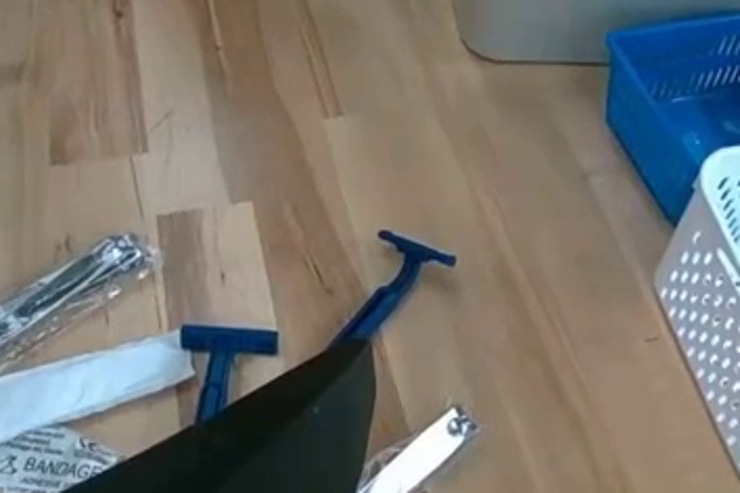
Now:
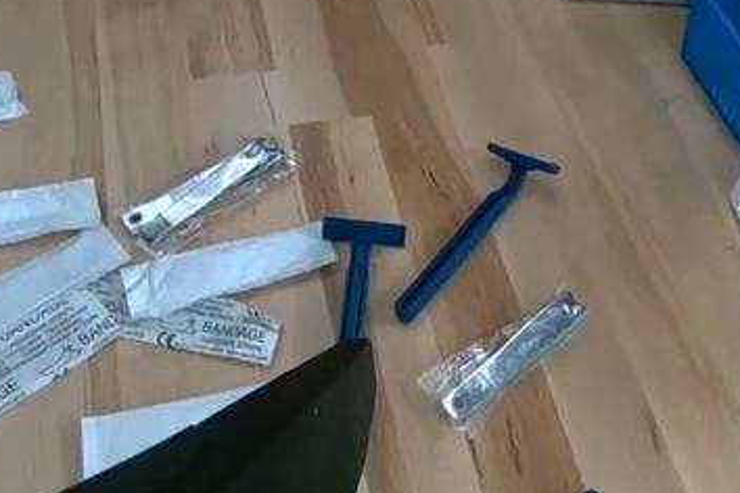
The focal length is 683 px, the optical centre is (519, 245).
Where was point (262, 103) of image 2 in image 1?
[129, 191]
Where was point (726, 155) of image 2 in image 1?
[652, 233]
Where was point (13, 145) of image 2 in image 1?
out of view
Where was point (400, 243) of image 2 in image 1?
[271, 351]
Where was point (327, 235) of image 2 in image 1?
[186, 344]
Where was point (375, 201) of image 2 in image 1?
[248, 302]
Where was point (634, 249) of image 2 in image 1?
[542, 346]
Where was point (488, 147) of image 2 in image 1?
[380, 235]
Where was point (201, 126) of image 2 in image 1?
[54, 220]
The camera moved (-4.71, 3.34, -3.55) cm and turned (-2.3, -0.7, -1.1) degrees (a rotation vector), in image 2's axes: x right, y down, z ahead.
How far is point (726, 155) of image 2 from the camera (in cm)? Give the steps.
In image 1: (652, 233)
Lens distortion: small
Without the rotation = (652, 233) rotated by (2.3, 0.7, 1.1) degrees = (661, 208)
Shift in x = 661 - 726 = -65 px
Pixels from centre = 661 - 519 = 142 px
Depth = (focal length * move right - pixels from centre * move ahead) / shift = (683 * (-4.71) - 142 * (-3.55)) / (-65) = (-3216.93 - (-504.1)) / (-65) = -2712.83 / (-65) = 41.7 cm
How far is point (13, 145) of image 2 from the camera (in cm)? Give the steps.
In image 1: out of view, so can't triangulate
Estimated depth ≈ 32.2 cm
